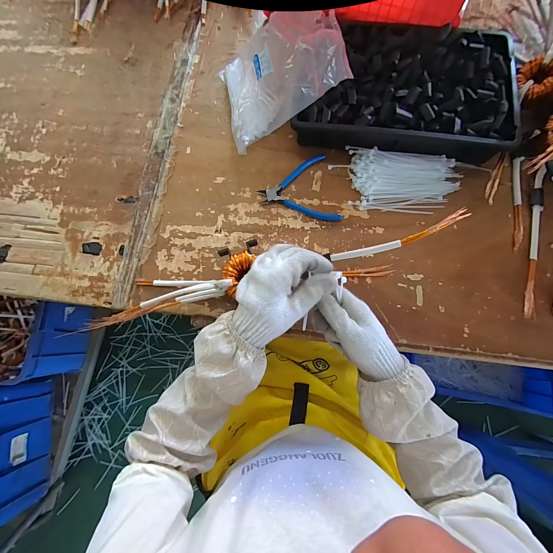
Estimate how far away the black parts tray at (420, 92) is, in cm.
47.0
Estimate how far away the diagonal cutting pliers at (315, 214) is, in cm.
45.9
